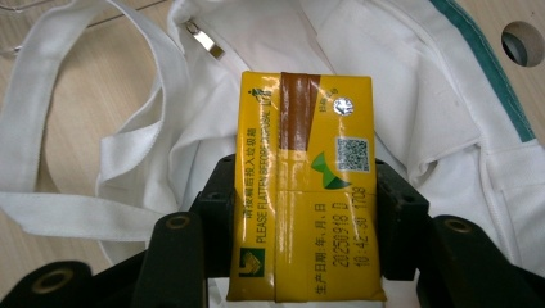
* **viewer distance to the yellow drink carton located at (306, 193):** 7.9 cm.
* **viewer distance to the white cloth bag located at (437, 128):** 18.3 cm.
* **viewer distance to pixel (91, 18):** 20.0 cm.
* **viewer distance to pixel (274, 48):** 21.8 cm.
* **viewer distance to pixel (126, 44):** 22.2 cm.
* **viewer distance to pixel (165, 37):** 17.0 cm.
